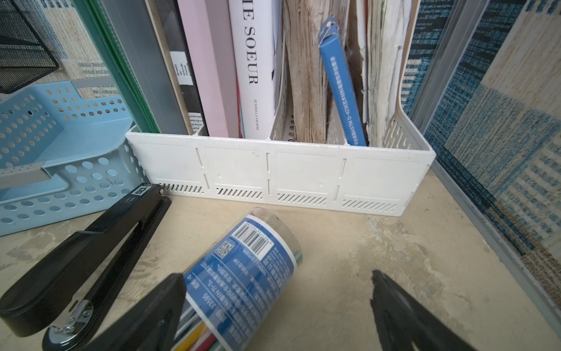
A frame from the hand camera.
Prompt: distance camera point <474, 260>
(Unit: mm)
Response: 206 mm

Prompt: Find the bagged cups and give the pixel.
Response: not in the image

Prompt: Distance of point <53, 29> from the lens in mm?
Response: 410 mm

Prompt: distance from camera to the white file organizer at <273, 179> in mm?
Response: 235 mm

Prompt: Calculate the distance from point <284, 283> to the black stapler at <91, 252>. (Unit: mm)
Response: 161 mm

